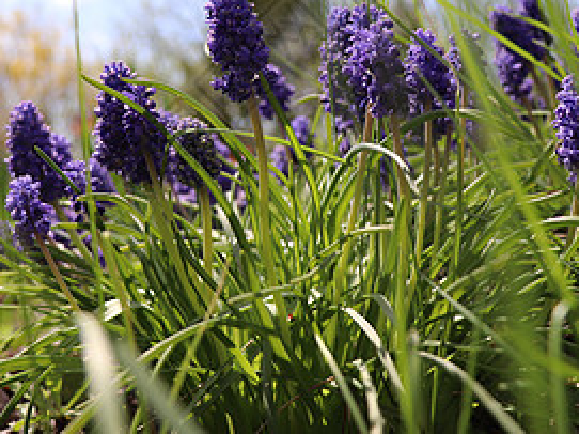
Width-wise, the flower stem seen at (265, 214) comes in at 0.4 cm.
The estimated depth of the flower stem seen at (265, 214) from the camera is 36.8 cm.
